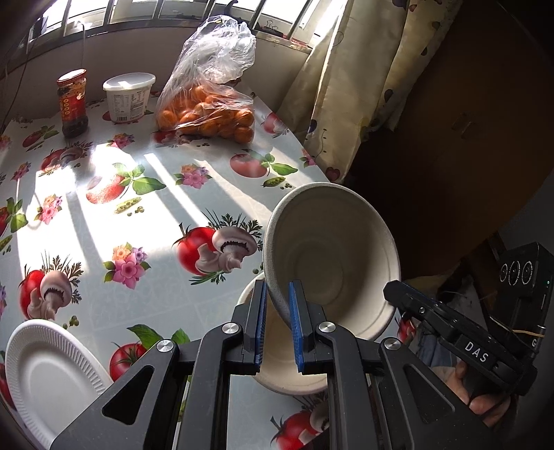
How much greater is the camera distance to the spot at pixel (x=123, y=115) than to the spot at pixel (x=260, y=287)? (in cm) Just the number.
19.2
How far back from the lens is the spot at pixel (x=337, y=216)? (in cm) Just the number.
18.8
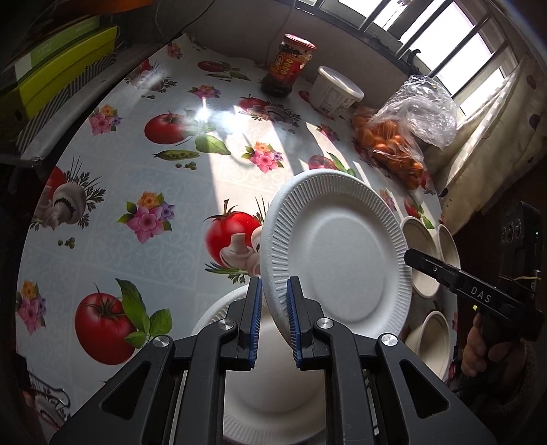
How far back from the lens is the spot at pixel (x=116, y=224)? (in cm) Just the number.
16.9
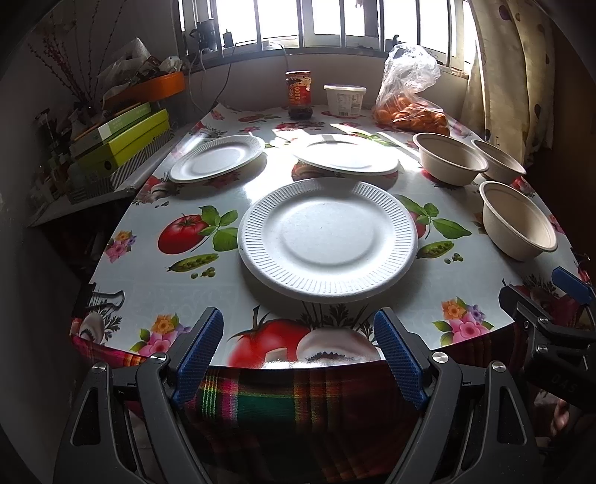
How far back from the lens is the spot at pixel (x=408, y=248)? (in cm) Just the number.
18.8
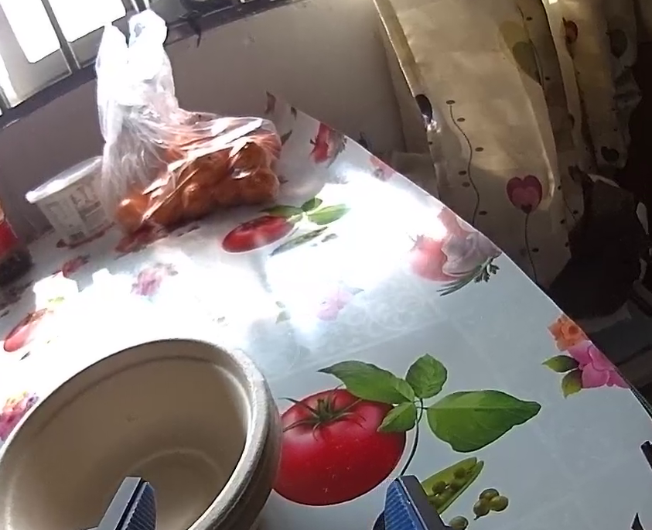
How far back from the lens is the spot at pixel (x=524, y=288)? (in cm) Just the number.
26.0
